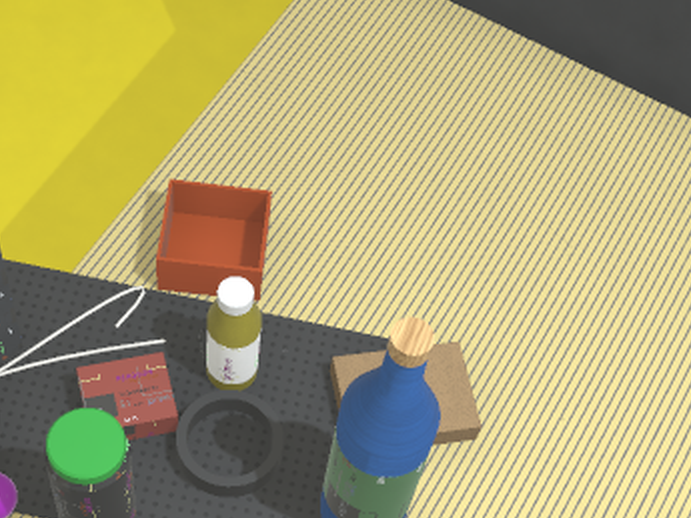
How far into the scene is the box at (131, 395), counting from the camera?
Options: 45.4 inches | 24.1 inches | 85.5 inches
45.4 inches
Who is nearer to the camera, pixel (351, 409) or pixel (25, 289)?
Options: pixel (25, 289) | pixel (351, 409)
pixel (351, 409)
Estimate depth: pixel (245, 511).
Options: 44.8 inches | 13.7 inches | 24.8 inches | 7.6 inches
44.8 inches
